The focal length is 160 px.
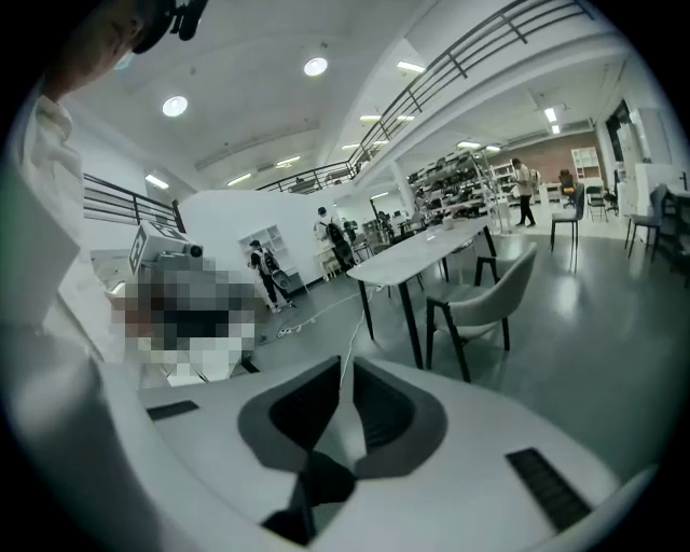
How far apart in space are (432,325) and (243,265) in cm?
400.7

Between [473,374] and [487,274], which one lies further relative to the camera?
[487,274]

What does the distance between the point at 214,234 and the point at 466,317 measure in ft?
15.049

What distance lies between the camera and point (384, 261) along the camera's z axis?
3.628 feet

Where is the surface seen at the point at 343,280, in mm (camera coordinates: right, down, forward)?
(-86, 130, 3517)

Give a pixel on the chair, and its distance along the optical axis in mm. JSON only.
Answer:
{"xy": [491, 297], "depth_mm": 458}

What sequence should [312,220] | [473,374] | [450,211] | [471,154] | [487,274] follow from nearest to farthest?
[473,374]
[487,274]
[471,154]
[450,211]
[312,220]

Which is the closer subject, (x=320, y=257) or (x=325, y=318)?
(x=325, y=318)

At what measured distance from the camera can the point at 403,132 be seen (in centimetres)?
287.2

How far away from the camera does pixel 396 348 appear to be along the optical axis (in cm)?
127.8

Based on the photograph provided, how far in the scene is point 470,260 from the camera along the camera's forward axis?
203.8cm

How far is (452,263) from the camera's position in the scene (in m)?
2.186

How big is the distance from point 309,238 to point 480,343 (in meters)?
4.016

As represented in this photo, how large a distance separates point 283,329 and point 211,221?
123.59 inches

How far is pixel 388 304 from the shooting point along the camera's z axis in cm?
195.1

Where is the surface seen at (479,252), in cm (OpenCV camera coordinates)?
(206.4, -34.6, 212.2)

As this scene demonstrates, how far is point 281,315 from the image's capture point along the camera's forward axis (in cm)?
300.7

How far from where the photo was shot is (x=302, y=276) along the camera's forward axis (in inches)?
159.72
